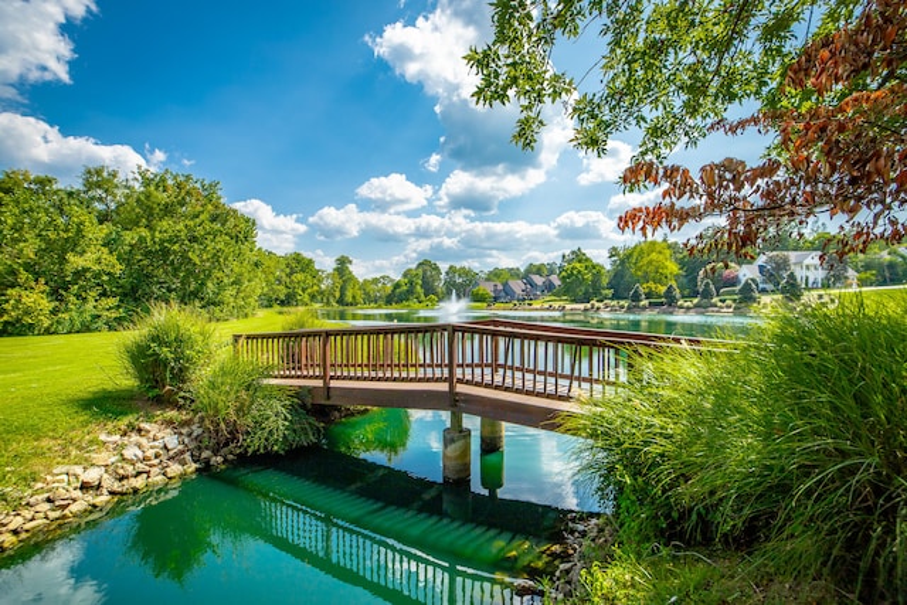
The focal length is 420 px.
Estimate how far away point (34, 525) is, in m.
5.555
